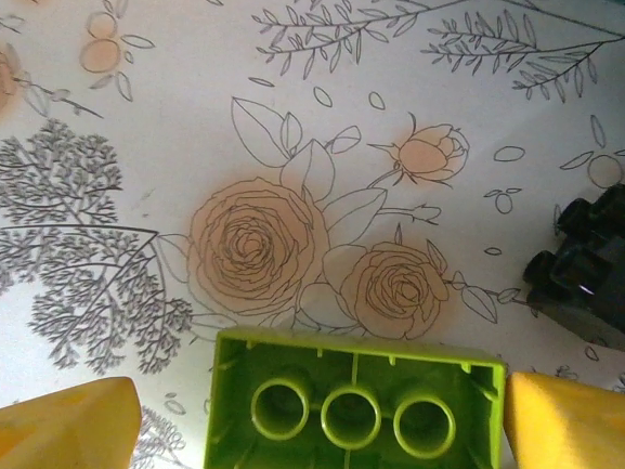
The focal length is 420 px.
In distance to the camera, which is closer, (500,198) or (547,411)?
(547,411)

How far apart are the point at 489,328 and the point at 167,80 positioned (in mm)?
117

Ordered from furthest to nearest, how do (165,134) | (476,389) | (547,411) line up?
(165,134) > (476,389) > (547,411)

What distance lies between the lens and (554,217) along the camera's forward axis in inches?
4.45

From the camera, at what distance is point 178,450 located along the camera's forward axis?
116 millimetres

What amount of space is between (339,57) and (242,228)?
5.7 centimetres

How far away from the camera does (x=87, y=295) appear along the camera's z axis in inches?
4.86

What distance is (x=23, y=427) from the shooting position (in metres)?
0.070

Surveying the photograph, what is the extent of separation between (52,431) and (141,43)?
0.111 meters

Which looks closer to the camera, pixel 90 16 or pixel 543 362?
pixel 543 362

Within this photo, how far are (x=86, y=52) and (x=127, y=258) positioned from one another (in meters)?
0.067

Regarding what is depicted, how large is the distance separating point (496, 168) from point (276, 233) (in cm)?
6.4

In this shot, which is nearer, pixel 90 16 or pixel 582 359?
pixel 582 359

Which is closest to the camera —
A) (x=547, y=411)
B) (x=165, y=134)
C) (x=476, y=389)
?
(x=547, y=411)

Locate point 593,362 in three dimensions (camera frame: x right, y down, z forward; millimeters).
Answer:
(73, 33, 108)

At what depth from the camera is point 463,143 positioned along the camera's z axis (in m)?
0.117

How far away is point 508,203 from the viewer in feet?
0.376

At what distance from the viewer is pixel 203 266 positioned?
121 millimetres

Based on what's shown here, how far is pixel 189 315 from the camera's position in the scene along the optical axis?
0.393ft

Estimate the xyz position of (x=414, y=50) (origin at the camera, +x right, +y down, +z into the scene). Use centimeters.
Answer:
(2.9, -5.3, 12.2)

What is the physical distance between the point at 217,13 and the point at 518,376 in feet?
0.421

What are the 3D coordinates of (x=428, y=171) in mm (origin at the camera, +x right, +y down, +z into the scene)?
(32, -17, 118)

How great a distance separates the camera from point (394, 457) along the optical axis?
0.337 feet
